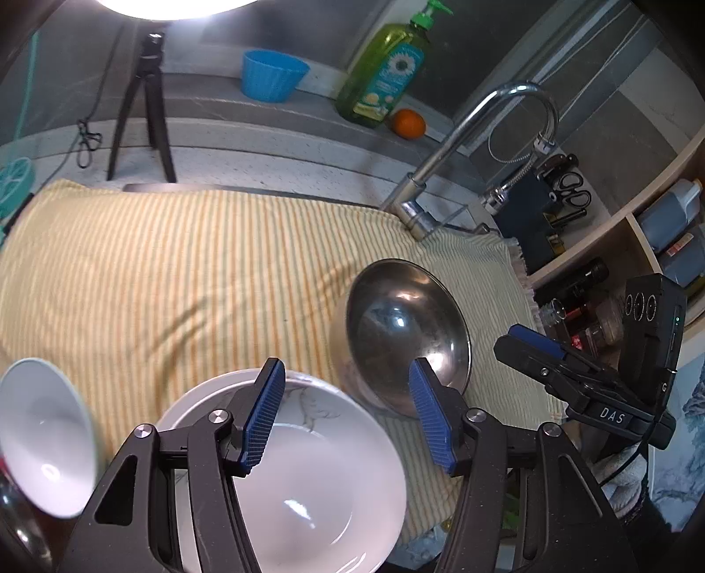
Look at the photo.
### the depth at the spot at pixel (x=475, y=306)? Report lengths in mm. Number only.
408

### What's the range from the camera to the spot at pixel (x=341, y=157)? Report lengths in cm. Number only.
45.2

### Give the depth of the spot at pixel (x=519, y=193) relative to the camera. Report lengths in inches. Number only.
21.8

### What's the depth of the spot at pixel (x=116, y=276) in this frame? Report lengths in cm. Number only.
18.4

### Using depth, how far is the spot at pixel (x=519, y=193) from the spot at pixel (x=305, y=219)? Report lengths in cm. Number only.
56.3

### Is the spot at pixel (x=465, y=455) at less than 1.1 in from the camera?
No.

